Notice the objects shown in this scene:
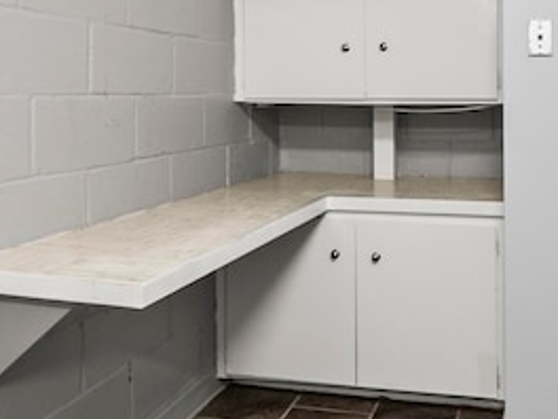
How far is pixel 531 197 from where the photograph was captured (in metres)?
2.11

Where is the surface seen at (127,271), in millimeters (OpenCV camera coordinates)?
(-308, 131, 1509)

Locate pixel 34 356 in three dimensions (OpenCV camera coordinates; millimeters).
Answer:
(-628, 389, 1944)

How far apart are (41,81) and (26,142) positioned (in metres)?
0.17

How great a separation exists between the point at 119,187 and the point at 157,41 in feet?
1.78

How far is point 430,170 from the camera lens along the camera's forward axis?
3085 mm

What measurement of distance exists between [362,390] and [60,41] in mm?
1720

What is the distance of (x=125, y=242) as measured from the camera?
1.83m

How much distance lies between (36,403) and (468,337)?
1.44 metres

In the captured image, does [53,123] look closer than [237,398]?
Yes

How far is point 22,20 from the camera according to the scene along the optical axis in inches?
71.9

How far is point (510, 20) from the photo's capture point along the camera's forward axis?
6.83ft

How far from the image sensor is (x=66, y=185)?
1987 mm

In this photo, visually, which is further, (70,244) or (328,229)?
(328,229)

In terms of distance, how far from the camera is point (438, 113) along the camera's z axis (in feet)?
9.93

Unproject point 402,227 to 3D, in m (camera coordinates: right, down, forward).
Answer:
(0.48, 0.07, 2.51)

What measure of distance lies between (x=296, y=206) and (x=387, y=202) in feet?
1.29

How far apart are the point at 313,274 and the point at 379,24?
1044mm

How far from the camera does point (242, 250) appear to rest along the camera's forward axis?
183cm

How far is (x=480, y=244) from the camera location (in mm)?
2386

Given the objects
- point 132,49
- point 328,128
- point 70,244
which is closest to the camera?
point 70,244

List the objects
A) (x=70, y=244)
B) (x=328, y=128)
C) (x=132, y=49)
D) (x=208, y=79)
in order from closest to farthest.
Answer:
(x=70, y=244)
(x=132, y=49)
(x=208, y=79)
(x=328, y=128)
